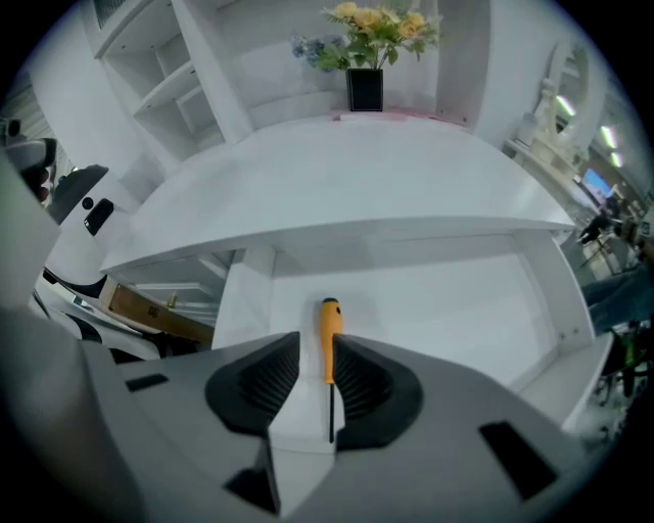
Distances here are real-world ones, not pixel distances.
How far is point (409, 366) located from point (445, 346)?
0.546ft

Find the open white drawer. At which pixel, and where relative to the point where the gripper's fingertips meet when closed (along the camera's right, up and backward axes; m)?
(460, 296), offset (0.216, -0.001, -0.076)

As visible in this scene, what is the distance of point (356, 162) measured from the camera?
0.159m

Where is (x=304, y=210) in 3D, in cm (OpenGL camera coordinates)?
(-1.4, 4.0, -12.1)

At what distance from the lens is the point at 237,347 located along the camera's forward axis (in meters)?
0.078

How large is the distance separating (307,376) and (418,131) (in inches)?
18.38

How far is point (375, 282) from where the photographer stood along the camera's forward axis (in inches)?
8.51

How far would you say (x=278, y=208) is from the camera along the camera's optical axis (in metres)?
0.128

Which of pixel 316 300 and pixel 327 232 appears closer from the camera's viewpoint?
pixel 327 232

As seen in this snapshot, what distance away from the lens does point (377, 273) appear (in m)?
0.223

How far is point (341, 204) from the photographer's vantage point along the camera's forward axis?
11.9cm

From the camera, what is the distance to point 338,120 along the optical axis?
1.049ft

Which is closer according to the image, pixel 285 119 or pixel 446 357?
pixel 446 357

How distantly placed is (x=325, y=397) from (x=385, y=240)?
9.61 inches

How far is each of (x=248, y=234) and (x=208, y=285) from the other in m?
0.151

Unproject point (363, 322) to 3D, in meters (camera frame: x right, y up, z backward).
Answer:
(0.056, -0.080, -0.191)

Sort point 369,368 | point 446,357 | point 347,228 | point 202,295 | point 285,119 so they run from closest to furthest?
point 369,368 → point 347,228 → point 446,357 → point 202,295 → point 285,119

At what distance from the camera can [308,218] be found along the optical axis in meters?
0.116
